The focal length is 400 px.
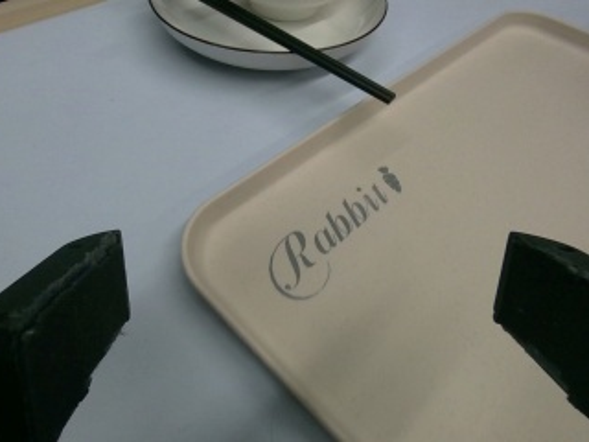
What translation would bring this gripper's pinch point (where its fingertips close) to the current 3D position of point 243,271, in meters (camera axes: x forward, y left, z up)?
(0.076, 0.029, -0.018)

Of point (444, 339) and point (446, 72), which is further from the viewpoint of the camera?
point (446, 72)

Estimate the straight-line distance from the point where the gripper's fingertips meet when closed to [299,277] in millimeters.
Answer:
80

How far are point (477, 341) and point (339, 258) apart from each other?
0.231ft

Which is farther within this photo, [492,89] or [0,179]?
[492,89]

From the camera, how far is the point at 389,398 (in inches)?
6.31

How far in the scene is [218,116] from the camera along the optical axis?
0.257 meters

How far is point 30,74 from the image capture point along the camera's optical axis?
265mm

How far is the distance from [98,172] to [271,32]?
137mm

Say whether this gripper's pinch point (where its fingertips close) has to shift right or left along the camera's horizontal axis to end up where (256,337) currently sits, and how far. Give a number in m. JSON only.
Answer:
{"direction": "left", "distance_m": 0.021}

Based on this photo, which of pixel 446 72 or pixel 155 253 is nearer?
pixel 155 253

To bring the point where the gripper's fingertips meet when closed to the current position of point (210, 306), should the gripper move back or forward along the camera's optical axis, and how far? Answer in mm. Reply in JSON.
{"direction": "forward", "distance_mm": 65}

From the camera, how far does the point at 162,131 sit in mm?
244

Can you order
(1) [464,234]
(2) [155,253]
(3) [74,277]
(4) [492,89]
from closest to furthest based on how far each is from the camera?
(3) [74,277] → (2) [155,253] → (1) [464,234] → (4) [492,89]

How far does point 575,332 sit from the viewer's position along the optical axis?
7.5cm

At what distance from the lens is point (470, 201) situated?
0.229 m

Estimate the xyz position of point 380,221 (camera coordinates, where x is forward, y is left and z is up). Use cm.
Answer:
(21.4, -4.5, 0.0)

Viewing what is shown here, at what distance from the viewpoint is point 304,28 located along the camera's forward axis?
0.318 m

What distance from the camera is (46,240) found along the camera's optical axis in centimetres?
19.1

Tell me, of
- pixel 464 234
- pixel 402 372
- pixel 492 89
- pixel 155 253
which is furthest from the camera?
pixel 492 89

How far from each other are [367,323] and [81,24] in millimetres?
313

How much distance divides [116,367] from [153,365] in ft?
0.048

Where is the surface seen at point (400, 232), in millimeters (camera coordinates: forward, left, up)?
(211, -55, -6)

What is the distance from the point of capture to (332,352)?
0.556ft

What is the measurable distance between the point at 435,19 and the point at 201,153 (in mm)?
265

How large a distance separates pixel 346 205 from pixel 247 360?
0.322ft

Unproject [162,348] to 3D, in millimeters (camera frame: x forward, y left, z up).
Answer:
(165, 55, -54)
